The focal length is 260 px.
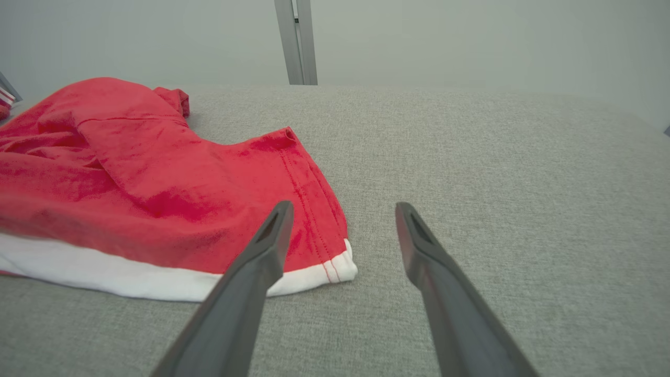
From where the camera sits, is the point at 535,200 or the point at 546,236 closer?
the point at 546,236

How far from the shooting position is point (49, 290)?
15.4 centimetres

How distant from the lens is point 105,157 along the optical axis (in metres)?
0.190

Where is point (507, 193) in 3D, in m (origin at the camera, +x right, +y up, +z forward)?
(0.129, -0.005, 0.192)

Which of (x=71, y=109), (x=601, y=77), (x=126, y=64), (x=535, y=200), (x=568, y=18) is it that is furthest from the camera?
(x=126, y=64)

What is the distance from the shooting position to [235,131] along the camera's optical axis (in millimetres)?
269

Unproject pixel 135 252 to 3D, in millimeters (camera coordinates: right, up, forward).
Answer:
(-124, -41, 157)

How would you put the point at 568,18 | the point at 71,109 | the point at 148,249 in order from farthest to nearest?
the point at 568,18 → the point at 71,109 → the point at 148,249

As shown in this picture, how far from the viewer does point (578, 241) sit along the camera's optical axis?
0.162 meters

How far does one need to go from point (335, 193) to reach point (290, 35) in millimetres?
557

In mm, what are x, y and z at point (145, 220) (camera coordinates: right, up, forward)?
(-123, -22, 166)

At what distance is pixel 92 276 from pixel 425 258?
0.196 metres

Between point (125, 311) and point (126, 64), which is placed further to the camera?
point (126, 64)

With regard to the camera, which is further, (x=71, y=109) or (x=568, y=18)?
(x=568, y=18)

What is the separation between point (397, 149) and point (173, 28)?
0.697 metres

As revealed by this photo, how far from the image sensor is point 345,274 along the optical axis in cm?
14.8

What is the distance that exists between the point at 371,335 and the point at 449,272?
7.9cm

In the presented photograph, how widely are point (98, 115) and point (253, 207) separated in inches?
6.40

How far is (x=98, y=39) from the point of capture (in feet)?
2.158

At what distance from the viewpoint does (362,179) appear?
20.6 centimetres

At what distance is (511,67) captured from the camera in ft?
1.906

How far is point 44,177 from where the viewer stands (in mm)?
186

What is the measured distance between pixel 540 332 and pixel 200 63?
0.819m
